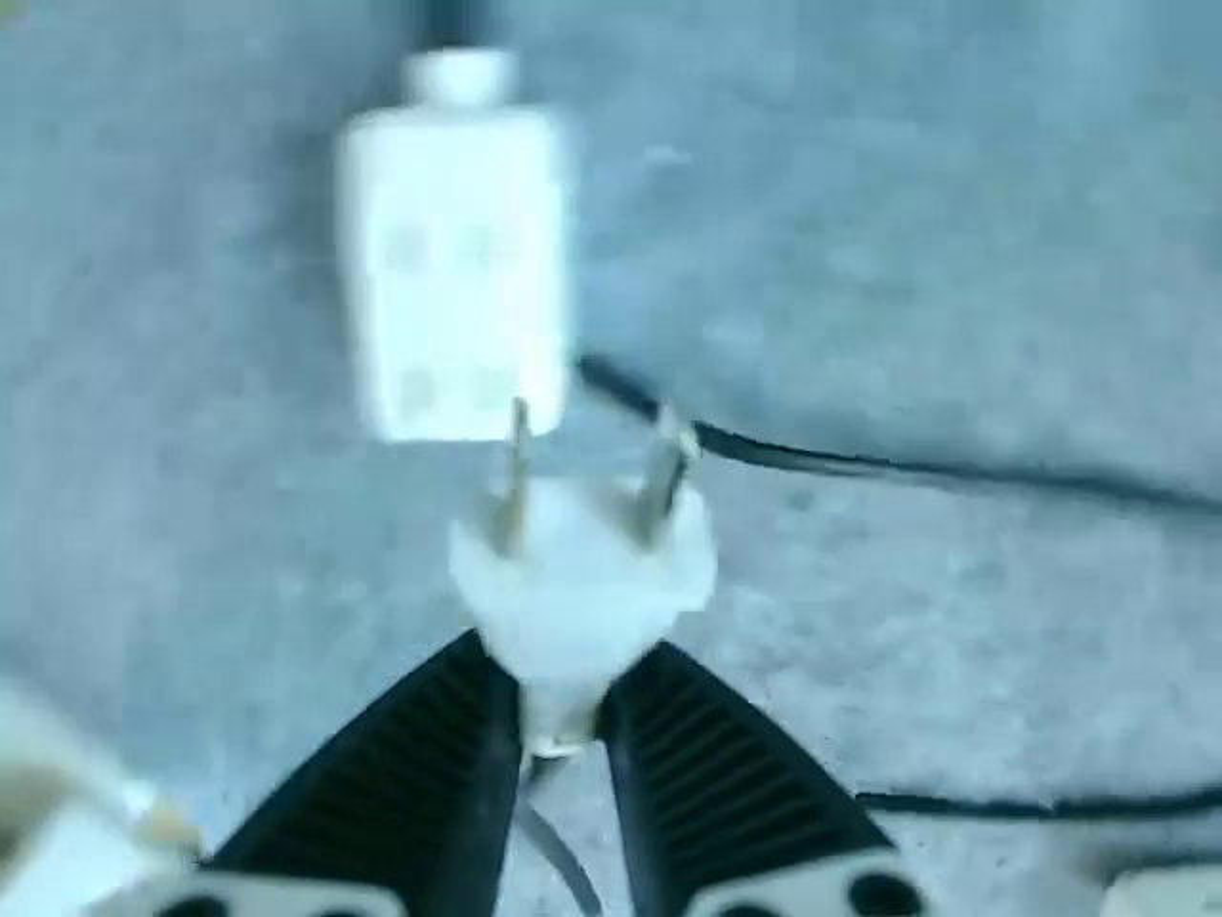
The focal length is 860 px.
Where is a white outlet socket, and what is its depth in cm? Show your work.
Location: (461, 258)
Edge pixels: (454, 48), (454, 440)
Apparent size = 440 - 48 = 392 px
True size ~ 5.7 cm
Depth = focal length * true size / apparent size = 860 * 5.7 / 392 = 12.5 cm
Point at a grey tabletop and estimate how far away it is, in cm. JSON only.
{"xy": [955, 230], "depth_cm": 13.4}
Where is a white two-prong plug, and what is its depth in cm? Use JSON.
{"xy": [583, 575], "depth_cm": 11.1}
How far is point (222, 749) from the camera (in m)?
0.204
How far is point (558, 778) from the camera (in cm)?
20.0
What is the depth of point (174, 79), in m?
0.135
